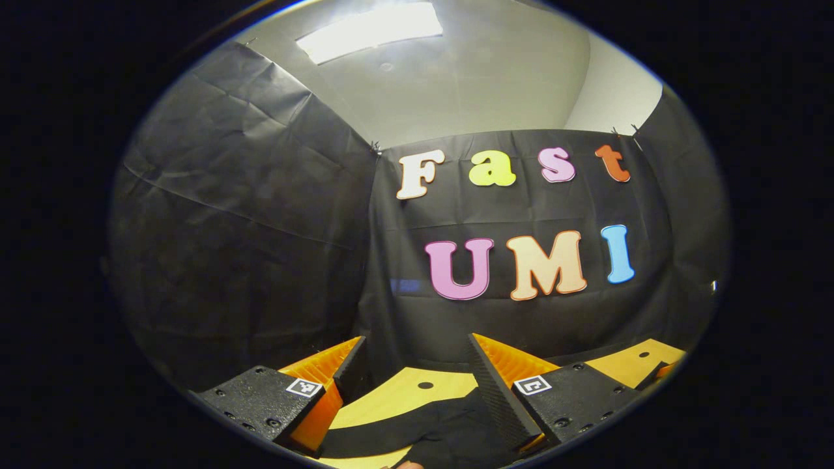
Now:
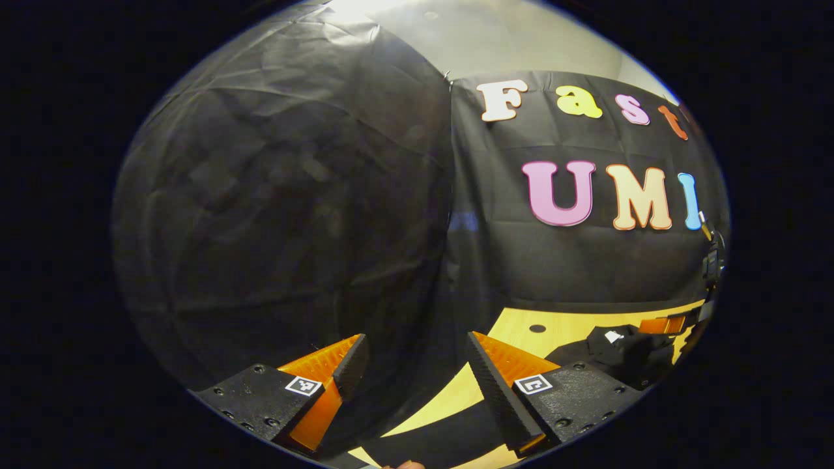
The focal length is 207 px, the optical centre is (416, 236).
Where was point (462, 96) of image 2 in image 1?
[386, 170]
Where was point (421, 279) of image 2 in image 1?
[321, 344]
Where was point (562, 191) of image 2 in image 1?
[460, 268]
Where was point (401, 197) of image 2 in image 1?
[296, 280]
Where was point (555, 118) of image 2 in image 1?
[462, 193]
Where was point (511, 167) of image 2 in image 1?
[416, 247]
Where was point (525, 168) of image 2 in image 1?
[427, 248]
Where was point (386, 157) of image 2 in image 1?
[283, 250]
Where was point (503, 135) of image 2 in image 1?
[413, 214]
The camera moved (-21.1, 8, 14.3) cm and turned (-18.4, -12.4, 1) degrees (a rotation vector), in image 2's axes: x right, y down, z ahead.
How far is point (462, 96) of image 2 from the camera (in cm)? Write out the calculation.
Same point in image 1: (386, 170)
Lens distortion: too large to triangulate
Depth: about 89.7 cm
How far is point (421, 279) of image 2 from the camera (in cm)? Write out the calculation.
Same point in image 1: (321, 344)
Lens distortion: too large to triangulate
Depth: about 64.9 cm
